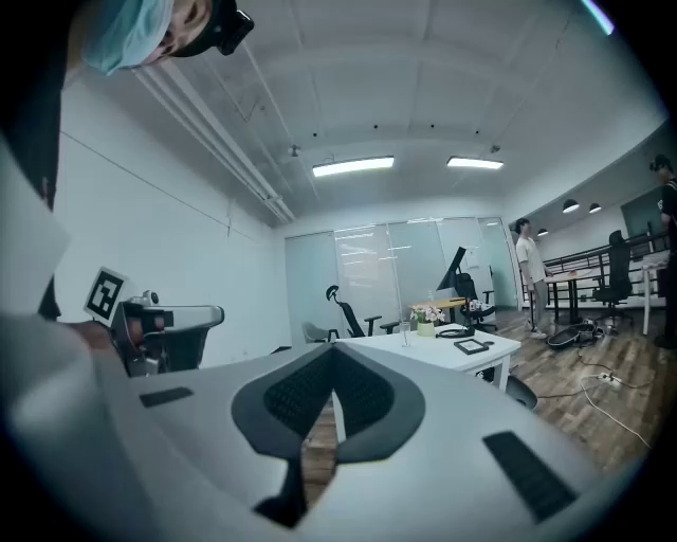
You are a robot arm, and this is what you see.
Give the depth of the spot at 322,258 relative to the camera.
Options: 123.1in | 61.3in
123.1in
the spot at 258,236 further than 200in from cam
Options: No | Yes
No
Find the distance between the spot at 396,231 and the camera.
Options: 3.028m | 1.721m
3.028m
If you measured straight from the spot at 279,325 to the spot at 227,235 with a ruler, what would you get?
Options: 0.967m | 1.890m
1.890m
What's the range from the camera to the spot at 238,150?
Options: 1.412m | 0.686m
1.412m
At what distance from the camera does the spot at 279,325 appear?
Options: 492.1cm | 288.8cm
288.8cm
